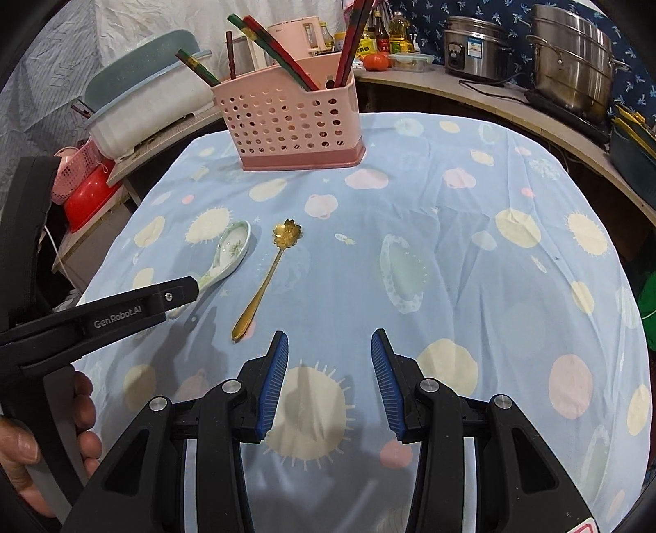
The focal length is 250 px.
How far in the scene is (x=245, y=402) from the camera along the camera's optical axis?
0.073 m

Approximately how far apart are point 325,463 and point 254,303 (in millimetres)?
132

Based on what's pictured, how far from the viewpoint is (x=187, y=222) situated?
291 millimetres

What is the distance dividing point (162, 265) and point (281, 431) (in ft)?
0.741

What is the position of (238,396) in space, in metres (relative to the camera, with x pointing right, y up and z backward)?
(-0.030, -0.039, -0.072)

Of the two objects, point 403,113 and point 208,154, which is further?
point 208,154

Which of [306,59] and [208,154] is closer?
[306,59]

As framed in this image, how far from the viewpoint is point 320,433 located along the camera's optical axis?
132mm

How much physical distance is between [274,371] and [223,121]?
0.649 metres

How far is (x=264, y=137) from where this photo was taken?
0.980ft

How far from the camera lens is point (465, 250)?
0.627 feet

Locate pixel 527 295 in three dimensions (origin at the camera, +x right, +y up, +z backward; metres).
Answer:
(0.153, -0.015, -0.154)

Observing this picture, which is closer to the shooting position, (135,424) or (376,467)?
(135,424)

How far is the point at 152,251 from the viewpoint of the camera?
26.8 centimetres

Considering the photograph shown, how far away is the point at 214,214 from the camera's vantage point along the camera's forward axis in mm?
290

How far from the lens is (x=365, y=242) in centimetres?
21.8

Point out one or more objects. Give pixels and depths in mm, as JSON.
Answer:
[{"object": "worktop", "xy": [451, 254], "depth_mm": 192}, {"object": "pink holder", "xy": [293, 123], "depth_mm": 271}, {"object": "gold spoon", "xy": [269, 274], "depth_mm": 215}]

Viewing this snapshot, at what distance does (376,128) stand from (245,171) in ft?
0.698
